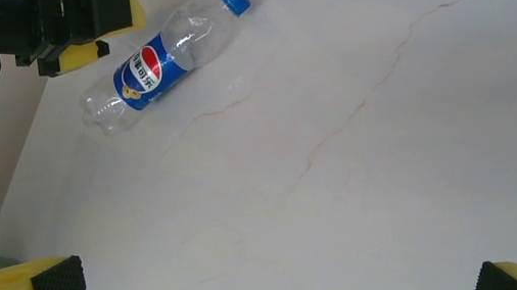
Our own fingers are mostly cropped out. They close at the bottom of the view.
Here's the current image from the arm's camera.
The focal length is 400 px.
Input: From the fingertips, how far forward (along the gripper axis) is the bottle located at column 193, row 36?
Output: About 0.346 m
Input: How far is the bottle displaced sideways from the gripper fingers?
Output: Left: 0.089 m
